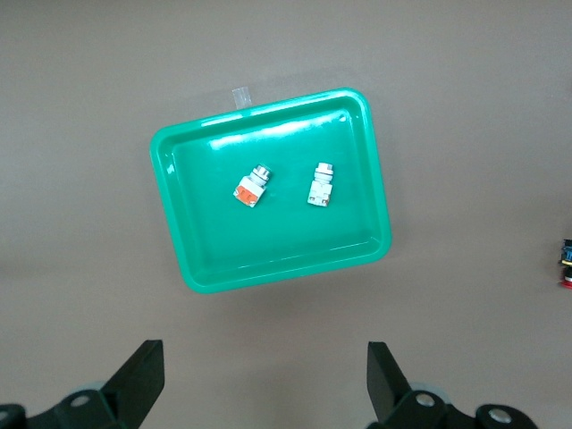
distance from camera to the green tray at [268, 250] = 57 centimetres
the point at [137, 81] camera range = 53 centimetres
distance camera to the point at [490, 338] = 59 centimetres
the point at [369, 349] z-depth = 14 centimetres
